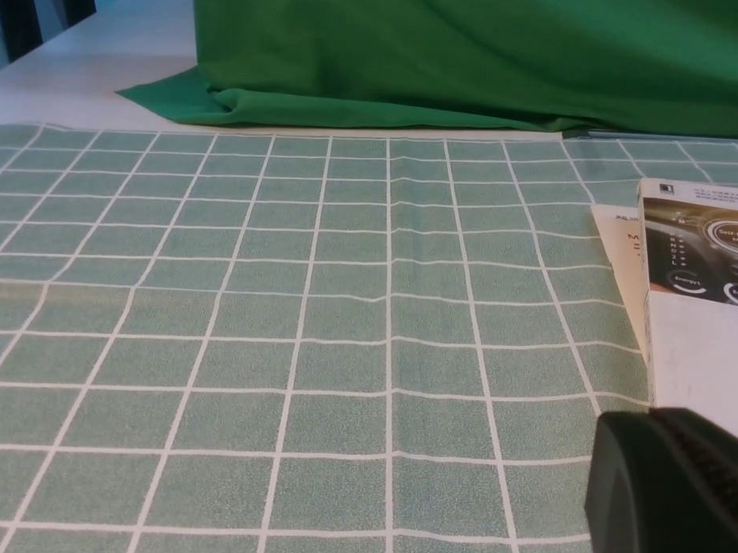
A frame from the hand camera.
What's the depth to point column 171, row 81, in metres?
0.741
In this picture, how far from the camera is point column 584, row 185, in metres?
0.555
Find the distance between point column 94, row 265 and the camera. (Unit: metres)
0.443
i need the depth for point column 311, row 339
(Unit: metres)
0.384
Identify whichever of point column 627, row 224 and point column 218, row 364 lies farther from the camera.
point column 627, row 224
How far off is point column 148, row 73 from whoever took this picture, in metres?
0.772
